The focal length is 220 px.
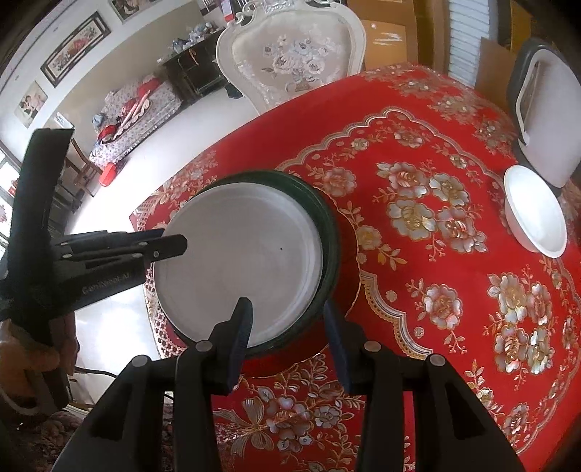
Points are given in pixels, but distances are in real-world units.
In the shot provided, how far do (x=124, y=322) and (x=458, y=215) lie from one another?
202.8cm

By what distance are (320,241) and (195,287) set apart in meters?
0.114

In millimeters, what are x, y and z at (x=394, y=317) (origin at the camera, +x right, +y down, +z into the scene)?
(102, 68, 189)

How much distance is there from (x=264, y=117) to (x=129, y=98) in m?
3.470

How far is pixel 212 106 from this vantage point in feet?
7.029

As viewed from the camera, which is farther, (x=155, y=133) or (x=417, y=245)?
(x=155, y=133)

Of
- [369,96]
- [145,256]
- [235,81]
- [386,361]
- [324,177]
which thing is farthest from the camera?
[235,81]

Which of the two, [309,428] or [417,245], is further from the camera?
[417,245]

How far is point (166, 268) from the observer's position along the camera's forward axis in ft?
0.595

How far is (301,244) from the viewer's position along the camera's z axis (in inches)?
6.96

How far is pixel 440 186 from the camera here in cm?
22.9

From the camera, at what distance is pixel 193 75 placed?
2.111 metres

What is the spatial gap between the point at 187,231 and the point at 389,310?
0.208 m

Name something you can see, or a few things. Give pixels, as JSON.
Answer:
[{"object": "white ceramic bowl", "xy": [534, 214]}]

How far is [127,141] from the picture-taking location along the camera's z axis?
2207 millimetres

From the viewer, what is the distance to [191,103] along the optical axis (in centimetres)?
241.2

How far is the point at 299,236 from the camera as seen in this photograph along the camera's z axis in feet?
0.588

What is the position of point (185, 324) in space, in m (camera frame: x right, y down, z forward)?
(-0.086, 0.065, 0.164)
